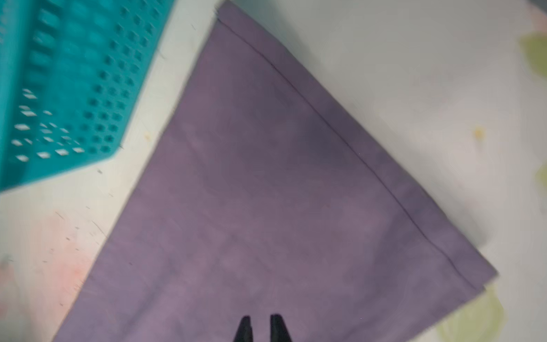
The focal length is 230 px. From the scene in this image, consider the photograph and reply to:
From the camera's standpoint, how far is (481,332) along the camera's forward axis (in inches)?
5.64

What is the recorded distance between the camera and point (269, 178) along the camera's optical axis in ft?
0.593

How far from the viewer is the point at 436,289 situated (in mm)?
149

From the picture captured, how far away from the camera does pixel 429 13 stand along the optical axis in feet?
0.487

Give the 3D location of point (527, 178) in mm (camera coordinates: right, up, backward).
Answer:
(135, -4, -136)

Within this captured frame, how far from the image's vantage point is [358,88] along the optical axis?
6.33 inches

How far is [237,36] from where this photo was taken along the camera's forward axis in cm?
18.4

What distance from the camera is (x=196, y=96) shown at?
0.199 m

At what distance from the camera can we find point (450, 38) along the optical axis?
0.478 ft

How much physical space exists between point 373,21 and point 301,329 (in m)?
0.205

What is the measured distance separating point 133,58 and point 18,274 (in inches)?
15.37

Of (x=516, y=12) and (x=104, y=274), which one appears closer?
(x=516, y=12)

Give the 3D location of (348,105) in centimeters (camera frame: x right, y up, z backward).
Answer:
(4.9, 3.9, -16.3)

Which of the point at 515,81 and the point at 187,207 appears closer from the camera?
the point at 515,81

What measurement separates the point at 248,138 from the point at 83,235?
24.4 centimetres

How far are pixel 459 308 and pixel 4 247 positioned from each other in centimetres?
57.0

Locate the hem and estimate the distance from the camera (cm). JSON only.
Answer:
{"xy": [393, 188], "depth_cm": 15.5}

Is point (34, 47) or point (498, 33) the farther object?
point (498, 33)
